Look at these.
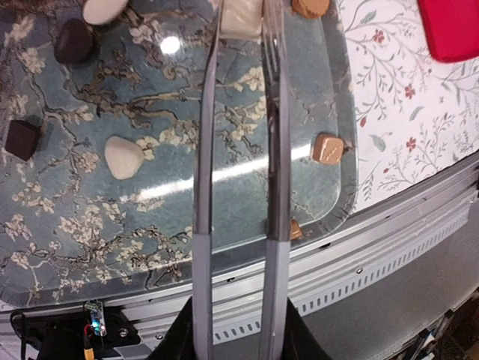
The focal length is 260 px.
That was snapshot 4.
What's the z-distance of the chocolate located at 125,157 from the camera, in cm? 17.5 cm
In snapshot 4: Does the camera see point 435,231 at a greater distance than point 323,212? yes
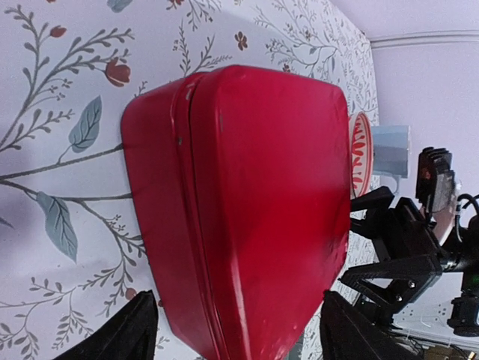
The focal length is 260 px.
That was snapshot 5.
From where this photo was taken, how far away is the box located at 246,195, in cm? 10.5 cm
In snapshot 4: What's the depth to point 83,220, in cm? 20.0 cm
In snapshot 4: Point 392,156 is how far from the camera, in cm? 25.4 cm
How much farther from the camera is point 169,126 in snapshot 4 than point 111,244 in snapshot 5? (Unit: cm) 6.1 cm
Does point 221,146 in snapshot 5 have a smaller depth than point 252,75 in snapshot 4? yes
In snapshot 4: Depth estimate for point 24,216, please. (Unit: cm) 18.5 cm
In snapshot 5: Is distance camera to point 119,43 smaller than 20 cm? yes
